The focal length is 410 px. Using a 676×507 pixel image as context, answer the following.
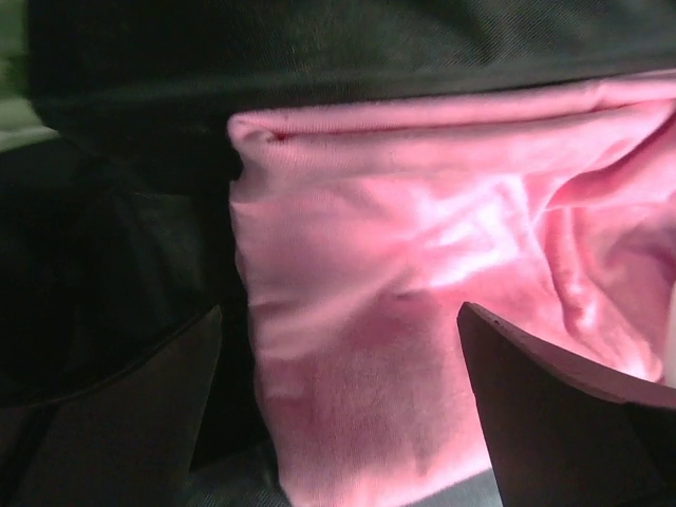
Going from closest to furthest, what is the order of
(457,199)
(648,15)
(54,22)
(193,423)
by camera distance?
(54,22) → (648,15) → (193,423) → (457,199)

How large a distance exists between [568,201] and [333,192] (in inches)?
3.97

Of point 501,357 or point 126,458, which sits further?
point 501,357

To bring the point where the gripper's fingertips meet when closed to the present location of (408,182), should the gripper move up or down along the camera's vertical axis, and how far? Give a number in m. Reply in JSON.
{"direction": "up", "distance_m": 0.043}

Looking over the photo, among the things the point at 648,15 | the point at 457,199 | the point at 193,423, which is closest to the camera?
the point at 648,15

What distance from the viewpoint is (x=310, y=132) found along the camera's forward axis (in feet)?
0.302

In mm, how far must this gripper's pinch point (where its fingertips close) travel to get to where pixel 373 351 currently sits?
19

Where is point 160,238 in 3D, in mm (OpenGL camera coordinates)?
(-67, 9, -147)

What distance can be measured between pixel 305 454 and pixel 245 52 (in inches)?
4.69

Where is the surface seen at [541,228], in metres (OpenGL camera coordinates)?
(0.083, 0.014, -0.174)

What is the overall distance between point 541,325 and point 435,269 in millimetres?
49

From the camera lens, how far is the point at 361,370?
148mm

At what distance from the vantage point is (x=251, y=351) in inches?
6.18

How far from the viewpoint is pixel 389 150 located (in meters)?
0.101

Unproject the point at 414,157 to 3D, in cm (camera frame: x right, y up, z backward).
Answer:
(1.7, 2.7, -10.5)

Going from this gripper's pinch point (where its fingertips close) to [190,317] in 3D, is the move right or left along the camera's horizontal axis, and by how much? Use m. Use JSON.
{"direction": "left", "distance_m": 0.046}

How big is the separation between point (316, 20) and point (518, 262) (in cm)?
12.8

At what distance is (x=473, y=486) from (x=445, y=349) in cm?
6.0

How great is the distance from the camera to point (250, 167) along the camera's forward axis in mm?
97

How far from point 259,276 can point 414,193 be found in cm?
5.8

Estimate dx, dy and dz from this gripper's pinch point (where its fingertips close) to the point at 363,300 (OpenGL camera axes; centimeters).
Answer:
(0.8, 0.3, -0.3)

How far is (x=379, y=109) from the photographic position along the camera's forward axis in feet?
0.308

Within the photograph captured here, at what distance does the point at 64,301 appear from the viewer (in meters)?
0.148

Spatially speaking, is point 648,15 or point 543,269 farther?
point 543,269

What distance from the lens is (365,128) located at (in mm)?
95

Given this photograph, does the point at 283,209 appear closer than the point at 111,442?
No

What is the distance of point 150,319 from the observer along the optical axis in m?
0.155
